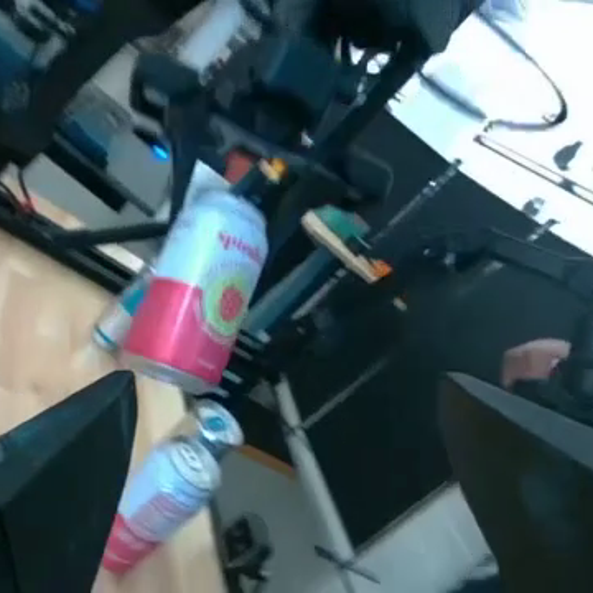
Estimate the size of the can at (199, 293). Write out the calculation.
Physical size ~ 12.4 cm
Edge pixels: (165, 379), (238, 197)
Size in pixels = sqrt((238 - 165)**2 + (379 - 197)**2) = 196 px
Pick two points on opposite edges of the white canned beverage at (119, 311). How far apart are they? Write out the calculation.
Physical size ~ 11.0 cm
Edge pixels: (102, 347), (139, 273)
Size in pixels = sqrt((139 - 102)**2 + (347 - 273)**2) = 83 px
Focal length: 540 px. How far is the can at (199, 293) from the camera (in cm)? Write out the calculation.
Depth = focal length * physical size / size in pixels = 540 * 12.4 / 196 = 34.2 cm
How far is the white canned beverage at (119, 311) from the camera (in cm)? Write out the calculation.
Depth = focal length * physical size / size in pixels = 540 * 11.0 / 83 = 71.6 cm
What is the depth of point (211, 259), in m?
0.326
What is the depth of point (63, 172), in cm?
110.8
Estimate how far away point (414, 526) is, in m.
2.501
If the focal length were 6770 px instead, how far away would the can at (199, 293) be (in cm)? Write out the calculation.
Depth = focal length * physical size / size in pixels = 6770 * 12.4 / 196 = 428.3 cm
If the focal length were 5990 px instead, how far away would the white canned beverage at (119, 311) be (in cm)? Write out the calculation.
Depth = focal length * physical size / size in pixels = 5990 * 11.0 / 83 = 793.9 cm
